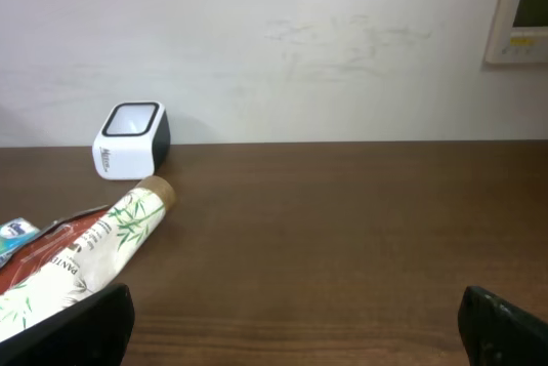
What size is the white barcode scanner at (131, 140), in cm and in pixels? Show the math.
Actual size ≈ 11.5 cm
Edge pixels: (94, 140), (169, 140)
Size in the image = 169 - 94 = 75 px
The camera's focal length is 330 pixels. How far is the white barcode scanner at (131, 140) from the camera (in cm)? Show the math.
Distance from the camera = focal length * actual size / size in the image = 330 * 11.5 / 75 = 50.6 cm
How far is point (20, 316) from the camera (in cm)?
25.9
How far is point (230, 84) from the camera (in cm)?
58.2
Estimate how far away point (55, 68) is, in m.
0.567
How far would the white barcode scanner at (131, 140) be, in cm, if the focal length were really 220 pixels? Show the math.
Distance from the camera = focal length * actual size / size in the image = 220 * 11.5 / 75 = 33.7 cm
